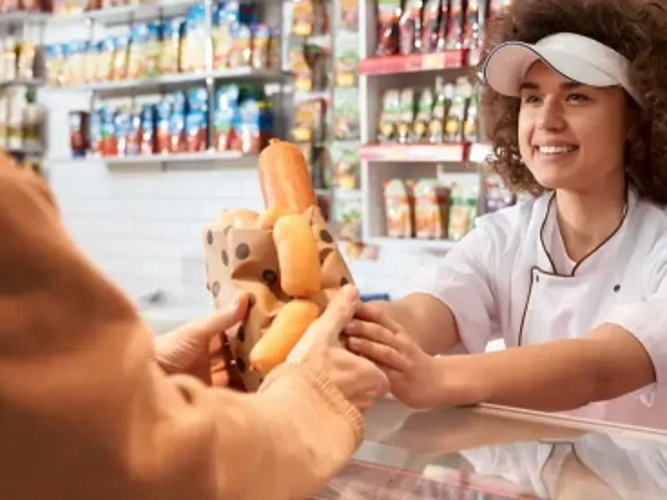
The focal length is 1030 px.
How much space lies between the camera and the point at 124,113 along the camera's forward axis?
5.48m

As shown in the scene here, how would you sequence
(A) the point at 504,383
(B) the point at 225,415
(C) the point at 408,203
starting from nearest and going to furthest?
1. (B) the point at 225,415
2. (A) the point at 504,383
3. (C) the point at 408,203

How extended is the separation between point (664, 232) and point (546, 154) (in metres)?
0.29

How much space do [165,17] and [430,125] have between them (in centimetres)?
212

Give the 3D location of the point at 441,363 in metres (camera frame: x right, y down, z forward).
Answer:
(0.16, 0.17, 1.54)

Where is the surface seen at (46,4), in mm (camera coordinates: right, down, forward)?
(-1662, -1425, 6121)

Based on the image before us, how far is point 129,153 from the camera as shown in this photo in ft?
17.8

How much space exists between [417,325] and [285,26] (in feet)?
10.4

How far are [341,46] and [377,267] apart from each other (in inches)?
39.6

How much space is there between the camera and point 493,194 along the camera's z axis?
393 cm

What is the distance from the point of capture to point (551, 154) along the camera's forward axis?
2082 mm

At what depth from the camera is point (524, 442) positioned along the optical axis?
132 cm

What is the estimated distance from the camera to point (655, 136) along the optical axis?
6.85ft

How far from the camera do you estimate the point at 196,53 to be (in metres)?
5.04

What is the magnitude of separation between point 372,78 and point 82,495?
3.71 metres

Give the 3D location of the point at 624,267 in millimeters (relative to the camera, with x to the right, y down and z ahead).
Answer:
(590, 35, 2056)

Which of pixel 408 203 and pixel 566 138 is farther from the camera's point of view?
pixel 408 203

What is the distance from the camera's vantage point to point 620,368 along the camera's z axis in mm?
1762

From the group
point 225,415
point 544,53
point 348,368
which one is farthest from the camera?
point 544,53

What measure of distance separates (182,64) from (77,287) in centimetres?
468

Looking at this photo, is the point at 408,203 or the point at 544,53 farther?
the point at 408,203

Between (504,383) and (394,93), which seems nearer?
(504,383)

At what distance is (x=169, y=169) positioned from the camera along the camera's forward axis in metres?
5.68
